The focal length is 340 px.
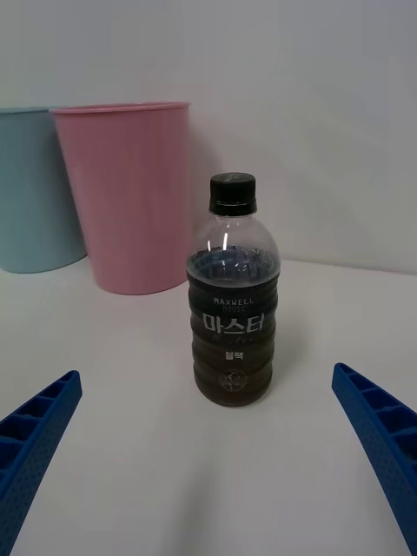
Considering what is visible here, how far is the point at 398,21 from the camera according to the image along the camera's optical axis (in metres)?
0.36

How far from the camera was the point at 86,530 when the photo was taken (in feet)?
0.68

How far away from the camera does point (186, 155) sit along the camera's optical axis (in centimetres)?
41.5

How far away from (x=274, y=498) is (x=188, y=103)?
0.40 metres

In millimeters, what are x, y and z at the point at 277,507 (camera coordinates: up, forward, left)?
(-144, 213, -46)

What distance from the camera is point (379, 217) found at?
451 mm

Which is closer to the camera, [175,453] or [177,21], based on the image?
[175,453]

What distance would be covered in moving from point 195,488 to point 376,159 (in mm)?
414

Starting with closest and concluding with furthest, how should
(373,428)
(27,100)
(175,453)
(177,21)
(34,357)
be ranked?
(373,428) < (175,453) < (34,357) < (177,21) < (27,100)

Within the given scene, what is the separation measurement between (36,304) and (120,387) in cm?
20.1

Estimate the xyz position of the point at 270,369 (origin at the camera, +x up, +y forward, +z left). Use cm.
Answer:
(-7.4, 28.5, -5.5)

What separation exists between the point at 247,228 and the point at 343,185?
283mm

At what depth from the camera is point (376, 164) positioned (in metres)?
0.42

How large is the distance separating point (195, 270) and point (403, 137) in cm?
33.9

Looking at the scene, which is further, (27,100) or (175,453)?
(27,100)

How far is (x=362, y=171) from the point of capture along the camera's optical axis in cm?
43.3

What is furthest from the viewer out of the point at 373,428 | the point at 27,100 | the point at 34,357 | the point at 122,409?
the point at 27,100

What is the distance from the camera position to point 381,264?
18.74 inches

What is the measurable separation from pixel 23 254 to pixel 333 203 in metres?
0.44

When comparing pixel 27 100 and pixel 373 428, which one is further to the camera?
pixel 27 100

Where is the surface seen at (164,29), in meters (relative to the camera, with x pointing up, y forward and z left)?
(0.327, 0.439, 0.052)

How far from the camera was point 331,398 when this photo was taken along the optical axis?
287mm

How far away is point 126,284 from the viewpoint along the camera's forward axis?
17.23 inches
